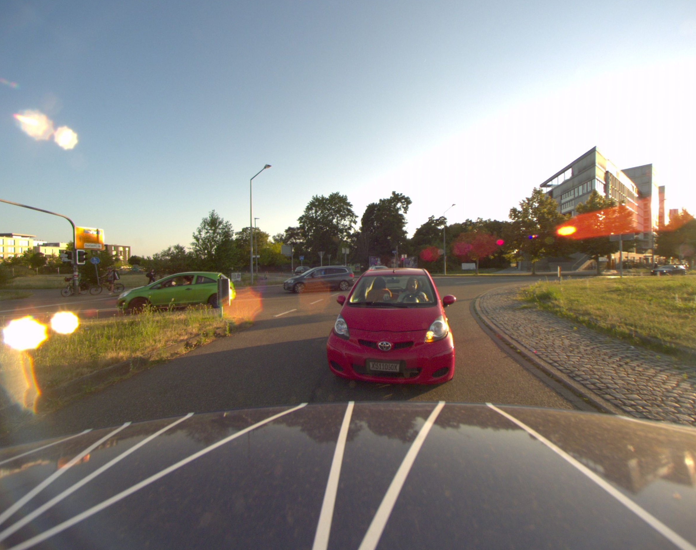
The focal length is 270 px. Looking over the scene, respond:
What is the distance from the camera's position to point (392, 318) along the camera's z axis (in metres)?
3.56

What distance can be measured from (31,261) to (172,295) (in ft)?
368

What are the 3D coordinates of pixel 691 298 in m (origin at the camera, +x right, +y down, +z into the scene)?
(11.47, 0.78, 8.78)

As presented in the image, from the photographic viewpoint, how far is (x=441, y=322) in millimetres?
3551

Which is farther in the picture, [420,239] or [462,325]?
[420,239]

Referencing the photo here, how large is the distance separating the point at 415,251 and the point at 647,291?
152 ft

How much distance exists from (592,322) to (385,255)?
1801 inches

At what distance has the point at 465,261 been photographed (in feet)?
250

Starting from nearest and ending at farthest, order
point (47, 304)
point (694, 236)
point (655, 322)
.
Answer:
point (655, 322), point (47, 304), point (694, 236)

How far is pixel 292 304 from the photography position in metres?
12.1

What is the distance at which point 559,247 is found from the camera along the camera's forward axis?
38.0m

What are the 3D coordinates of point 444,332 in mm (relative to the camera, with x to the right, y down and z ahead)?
(1256, 755, 3492)

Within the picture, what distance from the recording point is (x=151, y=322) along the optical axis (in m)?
6.79

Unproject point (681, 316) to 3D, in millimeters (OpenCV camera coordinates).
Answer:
(7820, 976, 6184)

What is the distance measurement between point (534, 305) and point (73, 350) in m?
12.1

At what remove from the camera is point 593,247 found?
131 feet

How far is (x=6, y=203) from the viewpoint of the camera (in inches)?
572

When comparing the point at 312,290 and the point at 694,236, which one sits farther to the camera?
the point at 694,236

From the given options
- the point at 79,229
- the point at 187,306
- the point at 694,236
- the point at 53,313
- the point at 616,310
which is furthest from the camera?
the point at 694,236

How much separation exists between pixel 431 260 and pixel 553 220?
874 inches

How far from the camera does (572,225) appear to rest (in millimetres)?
39935

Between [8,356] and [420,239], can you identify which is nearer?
[8,356]

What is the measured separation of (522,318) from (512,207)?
4349 cm
